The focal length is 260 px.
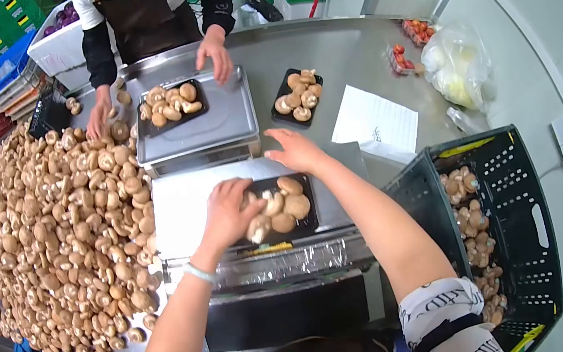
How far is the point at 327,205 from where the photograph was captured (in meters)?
0.521

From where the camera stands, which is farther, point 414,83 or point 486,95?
point 414,83

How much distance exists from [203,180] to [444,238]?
49.4 cm

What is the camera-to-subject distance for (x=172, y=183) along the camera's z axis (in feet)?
1.644

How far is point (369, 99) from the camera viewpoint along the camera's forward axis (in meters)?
0.743

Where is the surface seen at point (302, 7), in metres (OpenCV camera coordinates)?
(0.112, -0.834, 1.071)

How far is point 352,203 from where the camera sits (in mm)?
384

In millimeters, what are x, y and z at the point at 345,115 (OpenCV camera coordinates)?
(188, -177, 725)

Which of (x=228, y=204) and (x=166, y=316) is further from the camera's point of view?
(x=228, y=204)

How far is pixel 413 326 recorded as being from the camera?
23.7 centimetres

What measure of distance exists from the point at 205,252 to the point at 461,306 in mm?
367

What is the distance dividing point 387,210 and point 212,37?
0.547 meters

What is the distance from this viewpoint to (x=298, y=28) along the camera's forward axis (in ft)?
2.672

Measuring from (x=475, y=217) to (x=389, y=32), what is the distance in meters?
0.721

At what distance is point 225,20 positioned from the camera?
608 millimetres

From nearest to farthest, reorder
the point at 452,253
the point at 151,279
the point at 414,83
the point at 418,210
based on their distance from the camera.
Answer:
the point at 452,253 < the point at 418,210 < the point at 151,279 < the point at 414,83

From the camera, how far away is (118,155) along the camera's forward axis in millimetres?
588

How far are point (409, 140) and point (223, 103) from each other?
53.7 cm

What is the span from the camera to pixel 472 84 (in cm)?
54.0

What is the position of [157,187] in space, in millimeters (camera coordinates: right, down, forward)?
(-260, 22, 497)

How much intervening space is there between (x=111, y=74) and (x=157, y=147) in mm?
333

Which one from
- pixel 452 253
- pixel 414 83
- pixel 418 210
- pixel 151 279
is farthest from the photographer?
pixel 414 83

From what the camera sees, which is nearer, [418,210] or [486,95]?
[418,210]
